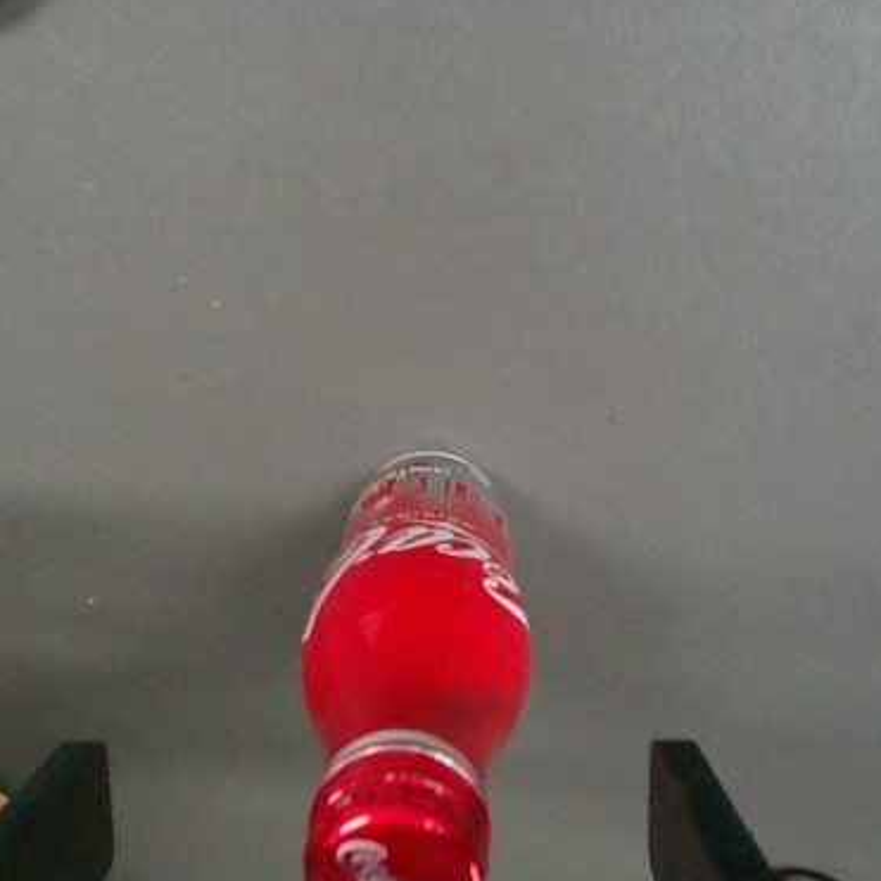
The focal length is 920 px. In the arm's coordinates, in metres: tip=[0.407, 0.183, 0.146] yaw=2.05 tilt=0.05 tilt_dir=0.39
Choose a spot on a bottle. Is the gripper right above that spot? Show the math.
Bottle: pixel (416, 658)
Where the gripper would land: (369, 759)
Error right in the image ≈ 0.008 m
Error up in the image ≈ 0.011 m
Image right, in the arm's axes = (cos(yaw), sin(yaw)) = (cos(2.05), sin(2.05)) = (-0.461, 0.887)
Image up, in the arm's axes = (-sin(yaw), cos(yaw)) = (-0.887, -0.461)
Move = error right × image right + error up × image up = 0.008 × (-0.461, 0.887) + 0.011 × (-0.887, -0.461) = (-0.013, 0.002) m
Goal = tip + move = (0.407, 0.183) + (-0.013, 0.002) = (0.394, 0.185) m
Distance to move = √((-0.013)² + 0.002²) = 0.013 m
Lined up (within 0.02 m)? 0.013 < 0.02, so yes
